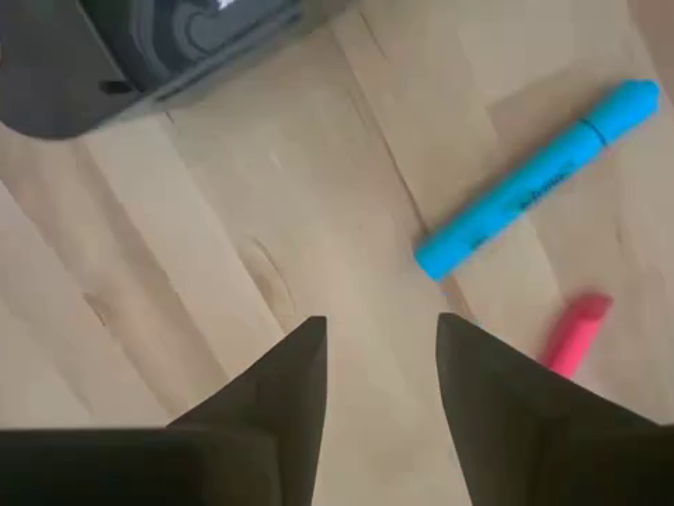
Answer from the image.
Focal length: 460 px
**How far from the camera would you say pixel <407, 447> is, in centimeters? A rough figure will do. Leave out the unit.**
26

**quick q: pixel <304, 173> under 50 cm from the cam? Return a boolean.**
true

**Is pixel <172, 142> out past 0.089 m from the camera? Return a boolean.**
true

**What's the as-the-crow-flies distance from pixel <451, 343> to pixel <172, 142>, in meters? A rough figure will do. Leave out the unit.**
0.18

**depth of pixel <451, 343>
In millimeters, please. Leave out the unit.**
92

